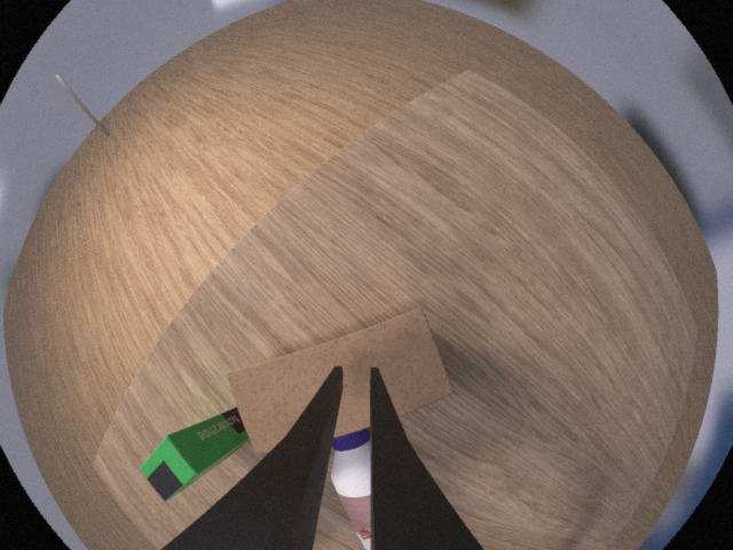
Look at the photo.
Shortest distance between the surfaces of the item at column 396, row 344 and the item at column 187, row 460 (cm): 2.0
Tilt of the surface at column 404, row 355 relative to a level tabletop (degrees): 0
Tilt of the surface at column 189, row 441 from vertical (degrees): 0
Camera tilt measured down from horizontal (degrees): 74
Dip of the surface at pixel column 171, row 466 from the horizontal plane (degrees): 0
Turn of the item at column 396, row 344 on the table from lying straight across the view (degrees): 20
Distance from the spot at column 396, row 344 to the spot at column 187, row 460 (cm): 14.7
